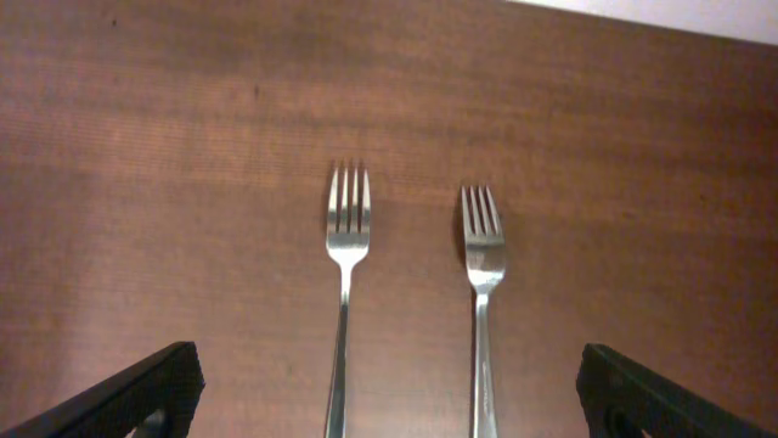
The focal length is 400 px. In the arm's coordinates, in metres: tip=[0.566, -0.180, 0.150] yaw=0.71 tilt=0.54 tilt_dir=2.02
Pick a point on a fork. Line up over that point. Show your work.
Fork: at (484, 239)
Spot straight below the gripper: (348, 294)
Error right in the image ≈ 0.086 m
Error up in the image ≈ 0.036 m
Image right, in the arm's axes = (cos(yaw), sin(yaw)) = (cos(0.71), sin(0.71)) = (0.758, 0.652)
Image up, in the arm's axes = (-sin(yaw), cos(yaw)) = (-0.652, 0.758)
Move = error right × image right + error up × image up = 0.086 × (0.758, 0.652) + 0.036 × (-0.652, 0.758) = (0.042, 0.083) m
Goal = tip + move = (0.566, -0.180) + (0.042, 0.083) = (0.608, -0.097) m
Length of the move = √(0.042² + 0.083²) = 0.093 m
Lined up already (within 0.02 m)? 0.093 ≥ 0.02, so no
